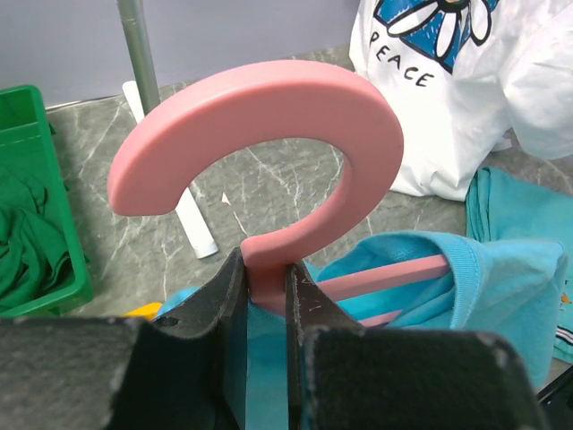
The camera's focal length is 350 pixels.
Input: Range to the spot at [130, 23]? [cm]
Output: roughly 35.7 cm
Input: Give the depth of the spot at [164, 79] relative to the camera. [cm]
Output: roughly 65.4 cm
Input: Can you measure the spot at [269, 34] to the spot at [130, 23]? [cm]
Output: roughly 38.8 cm
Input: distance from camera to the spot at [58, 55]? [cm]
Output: roughly 54.8 cm
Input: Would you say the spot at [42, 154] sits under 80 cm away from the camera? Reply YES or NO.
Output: YES
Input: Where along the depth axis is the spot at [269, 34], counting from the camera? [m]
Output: roughly 0.685 m
